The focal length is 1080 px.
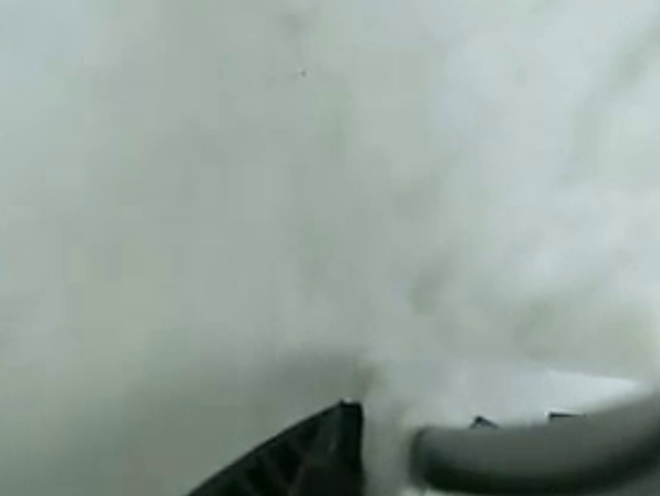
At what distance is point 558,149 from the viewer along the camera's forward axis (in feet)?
0.533

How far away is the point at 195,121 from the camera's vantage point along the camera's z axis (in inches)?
6.59

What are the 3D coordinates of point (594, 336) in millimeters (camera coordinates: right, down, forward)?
(39, 13, 157)

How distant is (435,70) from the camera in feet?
0.545

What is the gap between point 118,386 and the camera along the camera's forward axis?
0.161 meters

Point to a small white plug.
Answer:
[505,394]

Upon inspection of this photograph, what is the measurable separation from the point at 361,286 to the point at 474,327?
0.018 metres

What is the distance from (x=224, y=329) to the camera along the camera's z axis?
0.162m

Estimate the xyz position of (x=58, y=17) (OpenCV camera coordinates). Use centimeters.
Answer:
(-4.1, -3.5, 17.2)

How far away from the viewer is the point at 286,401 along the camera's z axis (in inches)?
6.26

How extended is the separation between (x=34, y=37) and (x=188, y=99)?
2.5cm

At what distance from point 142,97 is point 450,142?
1.85 inches

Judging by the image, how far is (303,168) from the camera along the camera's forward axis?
16.5 cm

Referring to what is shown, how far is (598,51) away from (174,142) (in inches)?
2.61

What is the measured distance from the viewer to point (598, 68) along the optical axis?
0.164m
